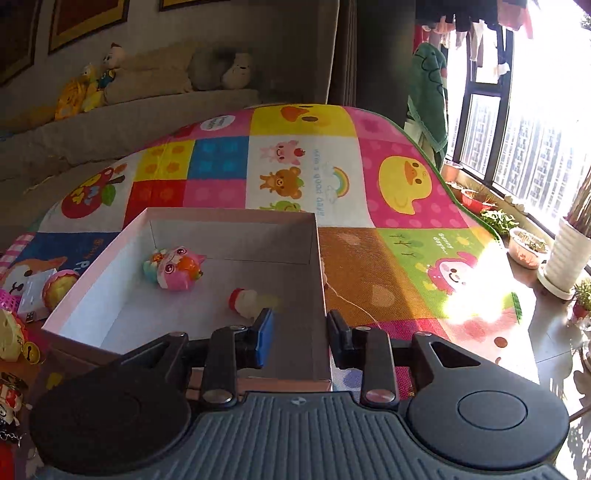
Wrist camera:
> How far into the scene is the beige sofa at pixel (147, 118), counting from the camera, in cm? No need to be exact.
~99 cm.
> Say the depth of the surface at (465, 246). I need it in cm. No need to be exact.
~40 cm.
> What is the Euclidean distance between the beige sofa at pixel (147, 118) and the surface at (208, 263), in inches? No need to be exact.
~43 in.
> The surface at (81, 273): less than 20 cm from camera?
No.
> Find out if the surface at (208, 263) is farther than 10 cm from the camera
Yes.
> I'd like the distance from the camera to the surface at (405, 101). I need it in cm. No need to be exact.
~101 cm.
